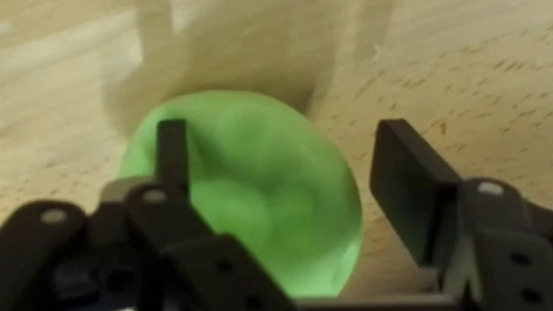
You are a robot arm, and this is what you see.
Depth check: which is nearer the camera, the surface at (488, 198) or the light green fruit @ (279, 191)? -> the surface at (488, 198)
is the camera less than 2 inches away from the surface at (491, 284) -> nope
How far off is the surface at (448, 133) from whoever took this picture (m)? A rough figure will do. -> roughly 0.19 meters
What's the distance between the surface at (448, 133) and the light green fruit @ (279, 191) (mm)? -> roughly 66 millimeters
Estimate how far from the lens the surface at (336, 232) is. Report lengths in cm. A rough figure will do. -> roughly 15 centimeters
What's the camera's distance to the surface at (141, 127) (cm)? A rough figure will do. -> roughly 16 centimeters
